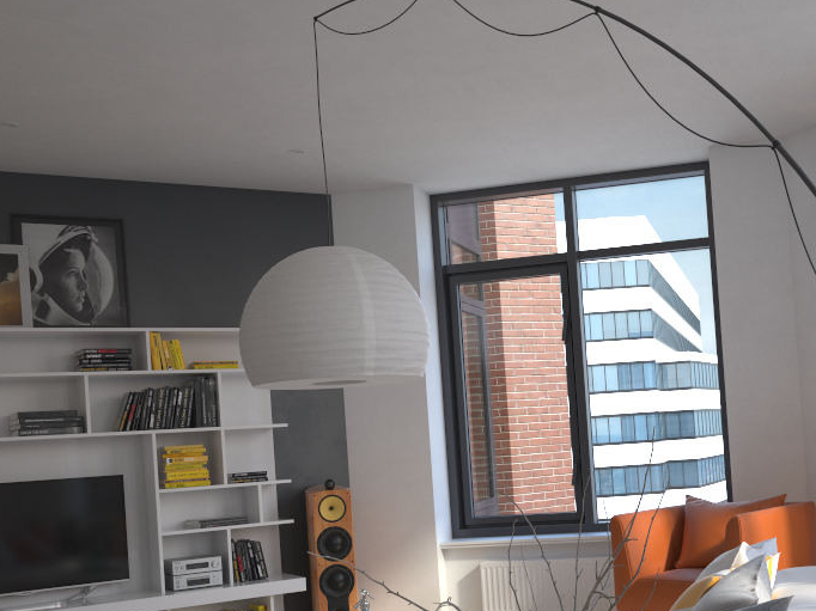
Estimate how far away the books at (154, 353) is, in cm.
629.7
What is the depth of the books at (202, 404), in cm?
651.1
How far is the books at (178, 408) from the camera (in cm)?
638.6
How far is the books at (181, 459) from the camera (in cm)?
645.1
